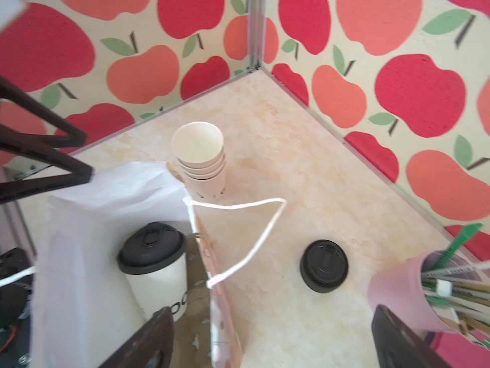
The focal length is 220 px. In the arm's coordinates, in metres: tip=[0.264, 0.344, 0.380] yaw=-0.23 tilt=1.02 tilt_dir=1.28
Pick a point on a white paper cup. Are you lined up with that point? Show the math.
White paper cup: at (196, 139)
Going straight down, the gripper lands at: (249, 335)
Offset right in the image ~ -0.120 m
Offset up in the image ~ 0.289 m
Image right, in the arm's axes = (cos(yaw), sin(yaw)) = (cos(-0.23), sin(-0.23)) = (0.974, -0.228)
Image up, in the arm's axes = (-sin(yaw), cos(yaw)) = (0.228, 0.974)
Move = offset right * image right + offset up * image up = -0.120 * (0.974, -0.228) + 0.289 * (0.228, 0.974) = (-0.051, 0.309) m
New position = tip + move = (0.264, 0.344) + (-0.051, 0.309) = (0.213, 0.653) m
Length of the move = sqrt((-0.051)**2 + 0.309**2) = 0.313 m
Lined up (within 0.02 m)? 0.313 >= 0.02, so no
